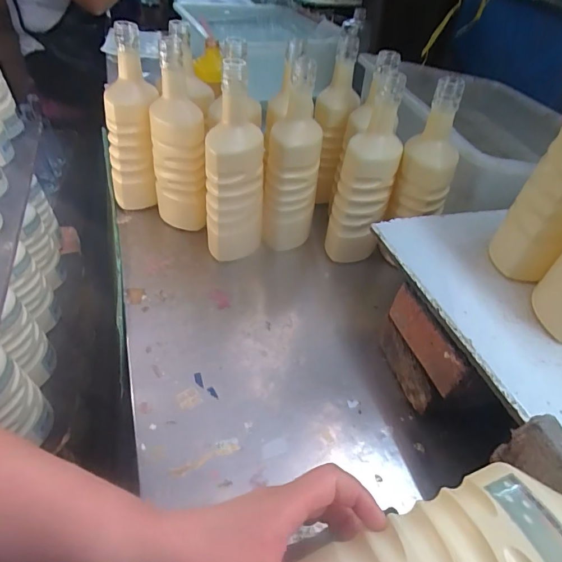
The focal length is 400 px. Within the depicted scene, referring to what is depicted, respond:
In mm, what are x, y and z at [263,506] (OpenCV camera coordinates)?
(-10, 132, 233)

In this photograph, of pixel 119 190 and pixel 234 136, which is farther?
pixel 119 190

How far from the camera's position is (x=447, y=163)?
0.487m

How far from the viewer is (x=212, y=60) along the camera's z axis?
62.1 cm

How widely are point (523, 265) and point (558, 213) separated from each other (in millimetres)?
61

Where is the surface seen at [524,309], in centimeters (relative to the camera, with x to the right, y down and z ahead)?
(23.9, 2.8, 39.1)

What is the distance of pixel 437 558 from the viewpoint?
21.5 centimetres

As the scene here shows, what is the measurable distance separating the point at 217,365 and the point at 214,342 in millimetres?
33

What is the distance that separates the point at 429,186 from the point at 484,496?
1.232ft

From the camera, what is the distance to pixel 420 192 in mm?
519

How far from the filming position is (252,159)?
48.8 cm

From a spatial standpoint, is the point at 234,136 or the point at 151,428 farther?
the point at 234,136

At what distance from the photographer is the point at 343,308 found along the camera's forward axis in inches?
21.14

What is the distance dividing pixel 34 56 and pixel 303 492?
1422 mm

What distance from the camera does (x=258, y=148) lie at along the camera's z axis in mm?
485

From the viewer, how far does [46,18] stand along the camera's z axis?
1014 mm

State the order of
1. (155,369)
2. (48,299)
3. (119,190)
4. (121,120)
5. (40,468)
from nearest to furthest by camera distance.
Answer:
1. (40,468)
2. (155,369)
3. (121,120)
4. (119,190)
5. (48,299)

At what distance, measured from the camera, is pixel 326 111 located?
601 mm

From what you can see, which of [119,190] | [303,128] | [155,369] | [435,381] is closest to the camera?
[435,381]

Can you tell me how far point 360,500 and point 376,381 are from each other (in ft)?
0.731

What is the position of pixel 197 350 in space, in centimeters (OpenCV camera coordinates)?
(-9.7, 8.1, 46.3)

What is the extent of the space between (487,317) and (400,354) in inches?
4.06

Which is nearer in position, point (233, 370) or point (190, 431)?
point (190, 431)
